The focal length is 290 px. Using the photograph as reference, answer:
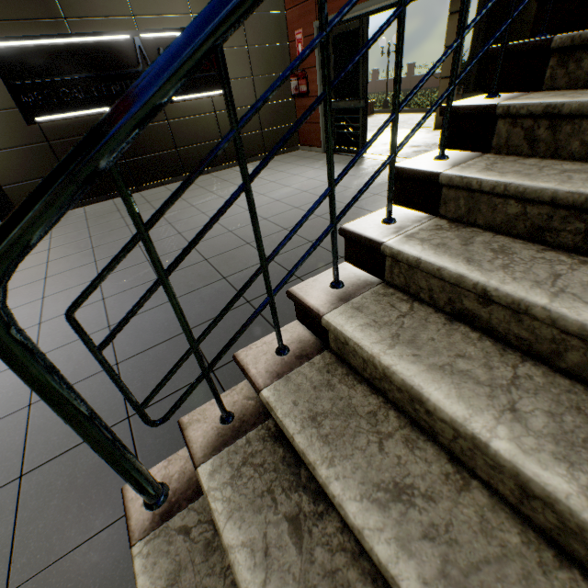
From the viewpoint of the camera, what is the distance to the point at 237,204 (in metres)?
4.50

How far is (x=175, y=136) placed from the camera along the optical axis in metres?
5.91

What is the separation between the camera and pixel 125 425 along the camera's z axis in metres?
1.59

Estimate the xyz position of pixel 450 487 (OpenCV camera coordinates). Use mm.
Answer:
(386, 477, 725)

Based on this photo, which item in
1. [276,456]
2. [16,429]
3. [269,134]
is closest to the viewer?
[276,456]

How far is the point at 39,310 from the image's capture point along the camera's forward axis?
2.67 meters

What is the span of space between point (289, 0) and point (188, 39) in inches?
295

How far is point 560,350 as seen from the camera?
73 centimetres

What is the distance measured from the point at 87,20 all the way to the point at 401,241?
6498 mm

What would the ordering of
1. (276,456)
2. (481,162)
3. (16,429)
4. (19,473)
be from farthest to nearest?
(16,429) → (19,473) → (481,162) → (276,456)

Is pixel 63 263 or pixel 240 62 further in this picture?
pixel 240 62

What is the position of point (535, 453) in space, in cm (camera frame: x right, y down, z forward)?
(50, 33, 60)

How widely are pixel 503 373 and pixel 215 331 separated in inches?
69.6

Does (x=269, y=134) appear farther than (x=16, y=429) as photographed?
Yes

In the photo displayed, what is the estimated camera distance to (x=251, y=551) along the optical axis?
810 mm

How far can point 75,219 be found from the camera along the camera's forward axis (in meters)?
4.95

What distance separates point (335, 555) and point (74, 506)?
121 centimetres

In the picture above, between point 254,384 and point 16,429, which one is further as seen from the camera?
point 16,429

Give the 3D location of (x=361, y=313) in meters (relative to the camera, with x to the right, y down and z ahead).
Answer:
(0.24, 0.07, 1.02)

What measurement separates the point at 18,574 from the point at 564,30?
3136 mm

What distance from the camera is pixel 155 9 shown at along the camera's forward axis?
4965 millimetres

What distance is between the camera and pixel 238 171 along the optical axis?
20.9 ft

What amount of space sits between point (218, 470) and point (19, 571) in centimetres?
93
